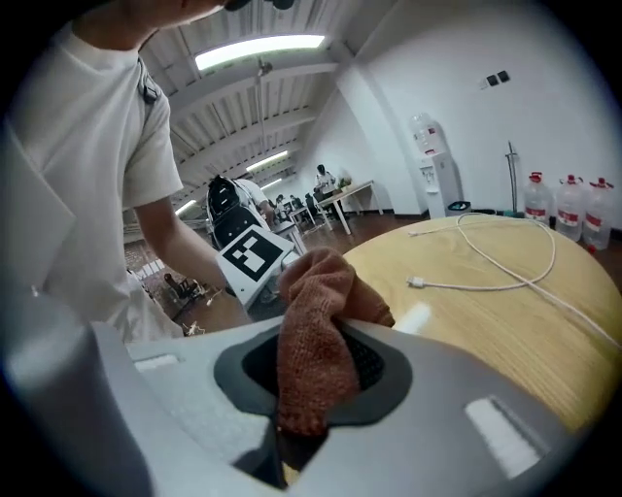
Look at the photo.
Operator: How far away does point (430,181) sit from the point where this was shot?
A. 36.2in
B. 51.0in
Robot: B.
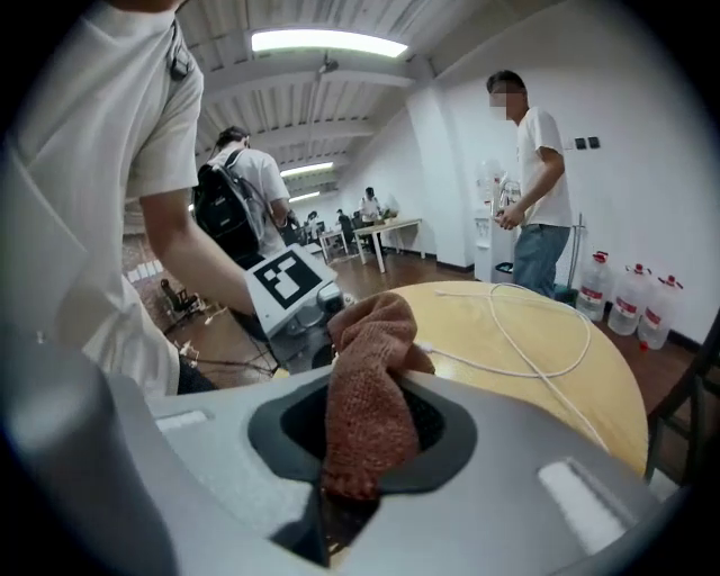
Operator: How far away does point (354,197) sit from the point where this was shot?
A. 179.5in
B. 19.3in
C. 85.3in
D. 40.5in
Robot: A.
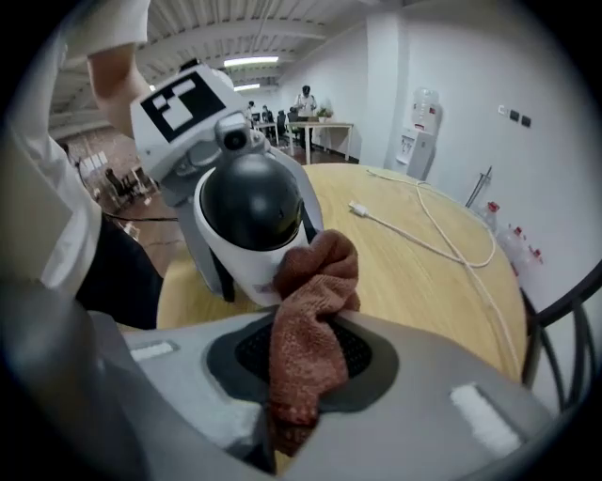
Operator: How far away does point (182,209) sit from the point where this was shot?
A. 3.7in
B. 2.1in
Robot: A.
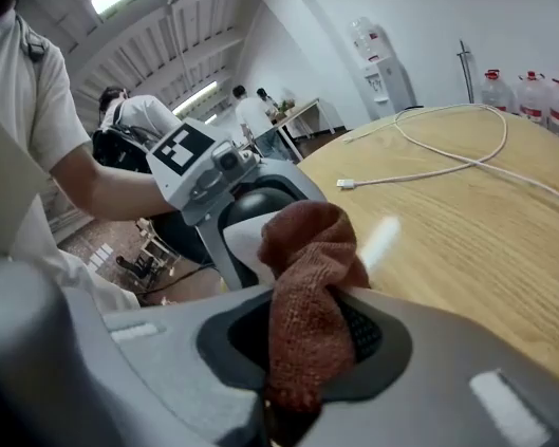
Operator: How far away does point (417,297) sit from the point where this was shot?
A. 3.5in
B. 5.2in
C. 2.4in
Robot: A.
